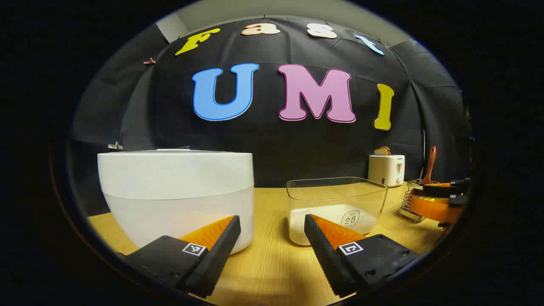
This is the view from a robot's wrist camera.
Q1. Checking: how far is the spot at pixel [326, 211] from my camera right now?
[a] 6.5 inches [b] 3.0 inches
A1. [a]

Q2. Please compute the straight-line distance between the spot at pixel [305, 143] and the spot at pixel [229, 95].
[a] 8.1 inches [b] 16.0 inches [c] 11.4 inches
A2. [b]

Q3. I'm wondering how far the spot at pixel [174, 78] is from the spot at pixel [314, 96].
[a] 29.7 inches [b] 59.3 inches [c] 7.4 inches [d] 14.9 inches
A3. [a]

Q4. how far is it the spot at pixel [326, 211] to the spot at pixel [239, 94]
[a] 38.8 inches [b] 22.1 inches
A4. [b]

